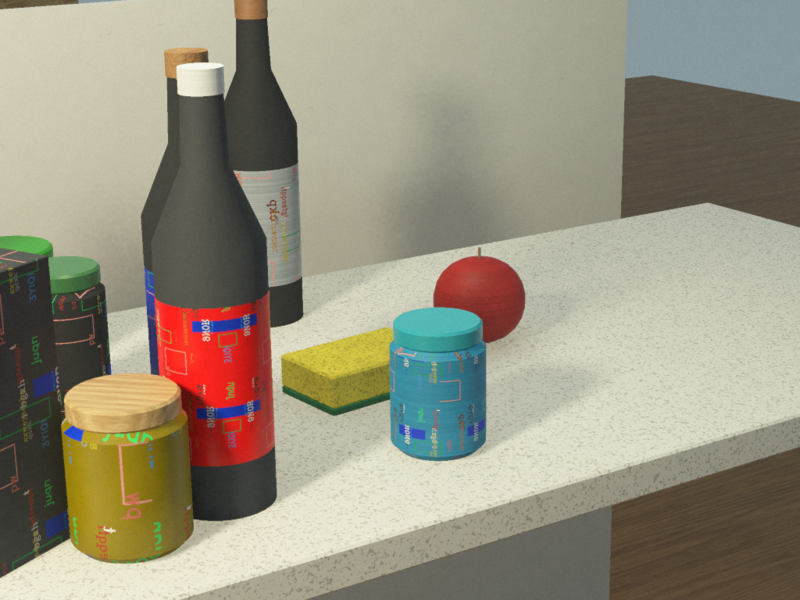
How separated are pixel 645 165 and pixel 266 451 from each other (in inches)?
175.50

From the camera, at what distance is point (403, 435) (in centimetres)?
111.2

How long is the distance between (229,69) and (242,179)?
12.97 inches

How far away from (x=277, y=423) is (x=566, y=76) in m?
0.89

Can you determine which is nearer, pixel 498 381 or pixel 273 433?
pixel 273 433

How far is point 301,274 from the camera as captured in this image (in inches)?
56.54

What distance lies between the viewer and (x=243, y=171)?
1.37 m

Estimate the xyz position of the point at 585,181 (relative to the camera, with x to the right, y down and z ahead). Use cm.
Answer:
(24.4, -15.6, 198.7)

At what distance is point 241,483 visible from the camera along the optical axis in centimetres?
101.6

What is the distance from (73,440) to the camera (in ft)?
3.09

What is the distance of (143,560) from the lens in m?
0.96

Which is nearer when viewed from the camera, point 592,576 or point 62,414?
point 62,414

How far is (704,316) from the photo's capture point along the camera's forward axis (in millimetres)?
1436

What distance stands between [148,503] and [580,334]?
554 mm

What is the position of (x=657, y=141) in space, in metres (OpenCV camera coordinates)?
(0.980, -0.605, 5.755)

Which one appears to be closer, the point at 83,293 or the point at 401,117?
the point at 83,293

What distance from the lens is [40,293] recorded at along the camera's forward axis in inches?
36.98
